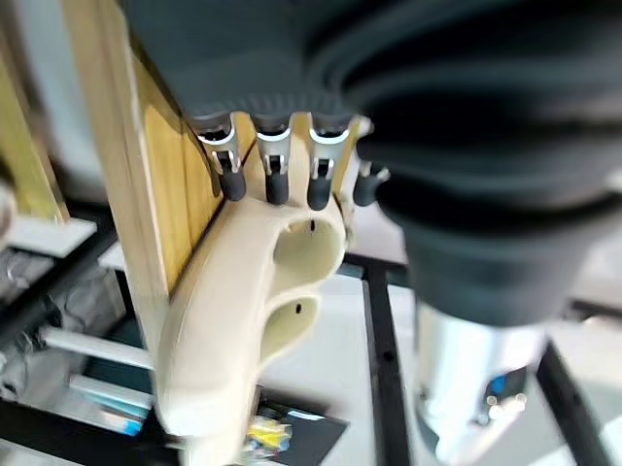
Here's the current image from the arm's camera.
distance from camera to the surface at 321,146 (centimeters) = 11.8
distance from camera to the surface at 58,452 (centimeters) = 17.6
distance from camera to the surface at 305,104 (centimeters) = 7.1
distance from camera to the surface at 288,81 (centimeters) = 6.3
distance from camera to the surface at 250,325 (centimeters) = 11.9
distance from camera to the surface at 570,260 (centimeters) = 5.7
